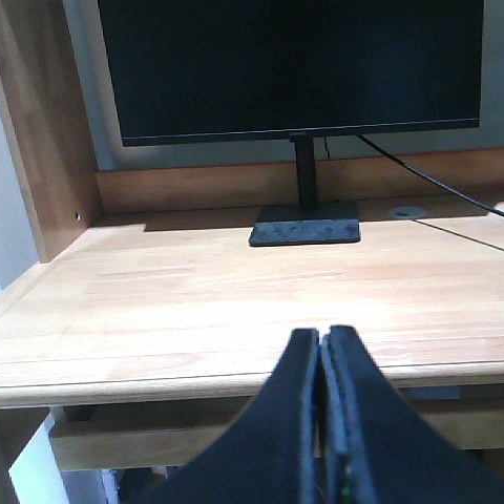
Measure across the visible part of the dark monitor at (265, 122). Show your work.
True size ≈ 53.5 cm
Edges: (120, 122), (478, 122)
Size in pixels = 478 − 120 = 358 px
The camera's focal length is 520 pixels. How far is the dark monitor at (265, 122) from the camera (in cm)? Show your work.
Depth = focal length × true size ÷ size in pixels = 520 × 53.5 ÷ 358 = 77.7 cm
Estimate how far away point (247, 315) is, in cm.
60.9
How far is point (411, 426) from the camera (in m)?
0.076
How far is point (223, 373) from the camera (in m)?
0.509
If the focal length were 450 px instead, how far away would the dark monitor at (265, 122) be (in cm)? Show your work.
Depth = focal length × true size ÷ size in pixels = 450 × 53.5 ÷ 358 = 67.2 cm
